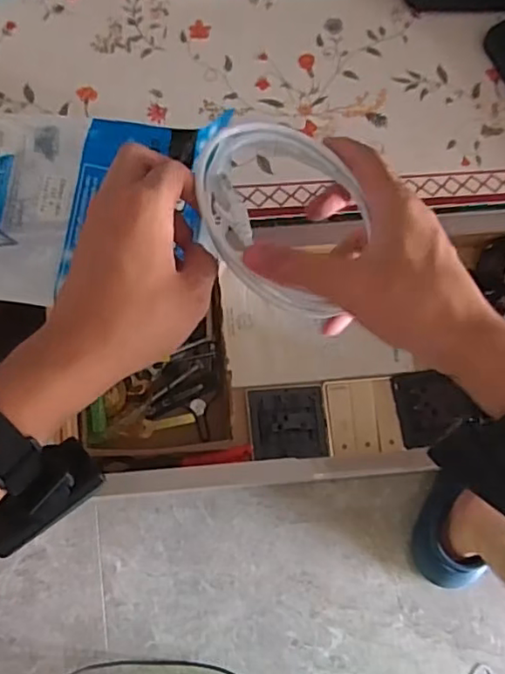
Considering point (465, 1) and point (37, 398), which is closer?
point (37, 398)

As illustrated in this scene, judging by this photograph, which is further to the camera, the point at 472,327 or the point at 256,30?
the point at 256,30

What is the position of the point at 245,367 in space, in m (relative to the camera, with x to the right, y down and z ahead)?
(-0.009, 0.037, 0.654)

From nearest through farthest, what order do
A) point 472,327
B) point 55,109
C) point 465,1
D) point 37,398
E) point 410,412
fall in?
1. point 37,398
2. point 472,327
3. point 55,109
4. point 465,1
5. point 410,412

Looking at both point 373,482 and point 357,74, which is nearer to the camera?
point 357,74

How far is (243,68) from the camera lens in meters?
0.489

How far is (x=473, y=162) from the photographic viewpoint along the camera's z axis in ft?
1.605

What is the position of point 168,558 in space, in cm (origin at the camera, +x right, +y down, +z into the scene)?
(-11.6, 30.7, 77.4)

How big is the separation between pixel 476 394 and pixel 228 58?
12.89 inches

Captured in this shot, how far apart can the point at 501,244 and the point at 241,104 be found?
1.225ft

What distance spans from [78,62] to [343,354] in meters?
0.388

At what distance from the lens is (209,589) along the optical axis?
30.19 inches

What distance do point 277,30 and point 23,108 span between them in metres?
0.206

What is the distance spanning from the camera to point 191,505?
0.793 m

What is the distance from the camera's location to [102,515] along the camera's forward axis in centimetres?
77.3

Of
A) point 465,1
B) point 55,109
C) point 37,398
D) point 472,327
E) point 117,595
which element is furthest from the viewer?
point 117,595

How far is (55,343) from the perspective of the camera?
0.294 meters

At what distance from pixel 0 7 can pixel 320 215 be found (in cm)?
29.8

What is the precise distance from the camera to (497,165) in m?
0.490

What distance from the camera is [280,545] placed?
0.793 metres

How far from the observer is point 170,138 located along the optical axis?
44.8 centimetres

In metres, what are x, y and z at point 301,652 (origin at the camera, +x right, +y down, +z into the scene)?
(0.067, 0.431, 0.757)

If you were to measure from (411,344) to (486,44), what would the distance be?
1.034ft
